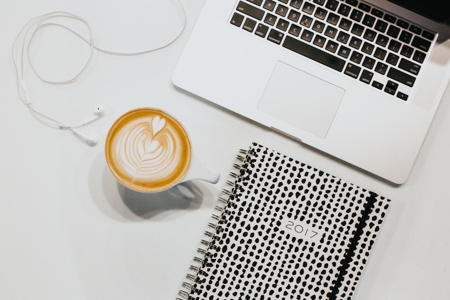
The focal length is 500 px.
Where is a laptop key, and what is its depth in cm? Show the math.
Location: (314, 53)
Edges: (284, 40), (343, 66)
Size in the image = sqrt((343 - 284)**2 + (66 - 40)**2) = 64 px
Real size ~ 8.9 cm
Distance from the camera = focal length * real size / size in the image = 500 * 8.9 / 64 = 69.5 cm
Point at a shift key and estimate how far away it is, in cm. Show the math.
Location: (401, 77)
Edges: (388, 71), (413, 82)
Size in the image = sqrt((413 - 388)**2 + (82 - 71)**2) = 27 px
Real size ~ 3.8 cm
Distance from the camera = focal length * real size / size in the image = 500 * 3.8 / 27 = 70.4 cm
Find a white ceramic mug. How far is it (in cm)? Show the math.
Location: (152, 151)
Edges: (108, 132), (218, 180)
Size in the image = sqrt((218 - 108)**2 + (180 - 132)**2) = 120 px
Real size ~ 15.7 cm
Distance from the camera = focal length * real size / size in the image = 500 * 15.7 / 120 = 65.4 cm
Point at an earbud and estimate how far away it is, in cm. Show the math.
Location: (87, 137)
Edges: (70, 129), (96, 141)
Size in the image = sqrt((96 - 70)**2 + (141 - 129)**2) = 29 px
Real size ~ 4.1 cm
Distance from the camera = focal length * real size / size in the image = 500 * 4.1 / 29 = 70.7 cm
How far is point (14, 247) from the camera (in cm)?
68.8
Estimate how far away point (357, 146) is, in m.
0.691
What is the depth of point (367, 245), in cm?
69.0
